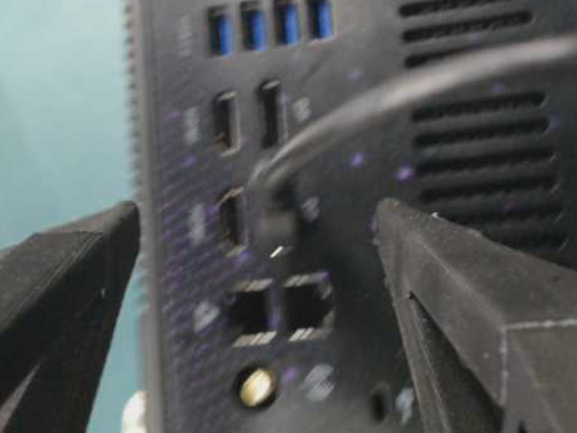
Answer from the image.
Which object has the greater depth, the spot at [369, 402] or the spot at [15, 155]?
spot at [15, 155]

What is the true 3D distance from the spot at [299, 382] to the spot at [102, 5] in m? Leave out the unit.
0.284

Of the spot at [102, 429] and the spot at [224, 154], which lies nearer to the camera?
spot at [224, 154]

